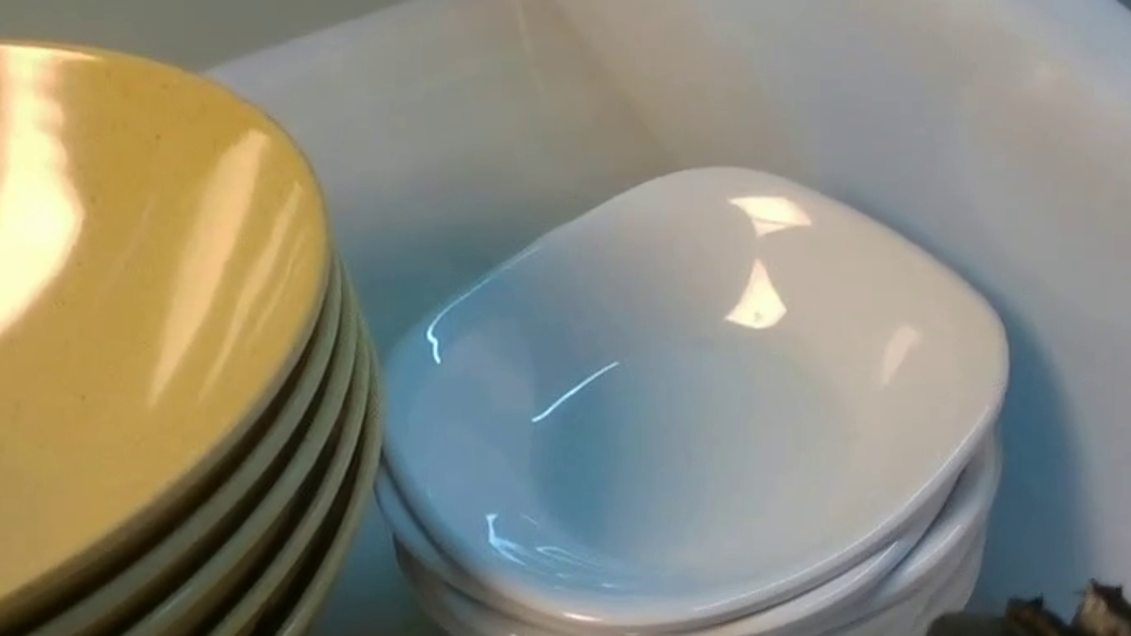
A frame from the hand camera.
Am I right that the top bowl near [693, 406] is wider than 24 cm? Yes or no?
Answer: no
